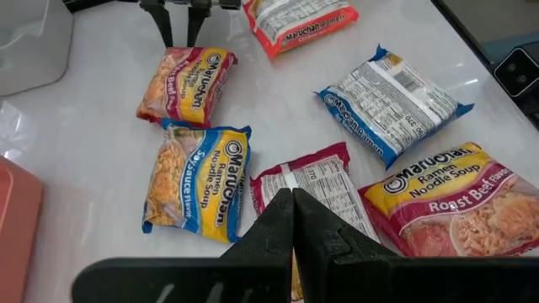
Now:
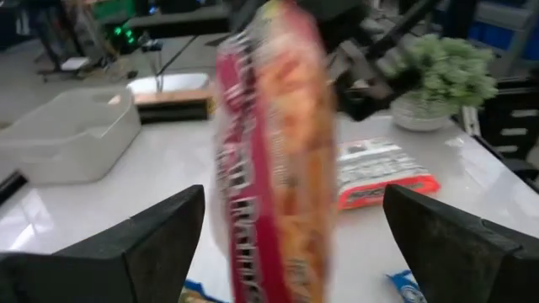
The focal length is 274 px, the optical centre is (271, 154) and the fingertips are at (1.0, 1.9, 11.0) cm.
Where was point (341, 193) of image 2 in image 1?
[277, 37]
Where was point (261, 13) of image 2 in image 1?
out of view
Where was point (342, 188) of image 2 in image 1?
[277, 33]
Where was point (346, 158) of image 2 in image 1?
[278, 5]
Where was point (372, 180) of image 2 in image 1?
[301, 21]
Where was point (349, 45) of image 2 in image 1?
out of view
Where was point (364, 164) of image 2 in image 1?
[294, 7]
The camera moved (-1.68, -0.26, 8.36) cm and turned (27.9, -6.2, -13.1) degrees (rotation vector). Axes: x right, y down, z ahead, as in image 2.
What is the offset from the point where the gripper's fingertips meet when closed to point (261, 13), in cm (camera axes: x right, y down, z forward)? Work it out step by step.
Match in image 1: out of view, so can't triangulate
Depth by eye ≈ 10.1 cm
Right of the camera = (x − centre x) × depth / focal length = (261 − 271) × 10.1 / 274 = -0.4 cm
Down from the camera = (y − centre y) × depth / focal length = (13 − 154) × 10.1 / 274 = -5.2 cm
Offset = (right, down, depth) − fingertips = (-0.4, -5.2, 10.1) − (1.0, 1.9, 11.0) = (-1.4, -7.1, -0.9) cm
Between the fingers? no
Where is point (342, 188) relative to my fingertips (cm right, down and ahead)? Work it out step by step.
Match in image 1: (277, 33)
Lens distortion: small
Without the rotation = (277, 33) rotated by (-27.9, 6.2, 13.1) degrees = (316, 179)
Disparity in x = 316 − 342 = -26 px
Pixels from centre = 316 − 271 = 45 px
Depth = (focal length × move right − pixels from centre × move ahead) / disparity = (274 × (-1.68) − 45 × 8.36) / (-26) = (-460.32 − 376.2) / (-26) = -836.52 / (-26) = 32.2 cm
Right of the camera = (x − centre x) × depth / focal length = (342 − 271) × 32.2 / 274 = 8.3 cm
Down from the camera = (y − centre y) × depth / focal length = (188 − 154) × 32.2 / 274 = 4.0 cm
Offset = (right, down, depth) − fingertips = (8.3, 4.0, 32.2) − (1.0, 1.9, 11.0) = (7.3, 2.1, 21.2) cm
Between the fingers? no
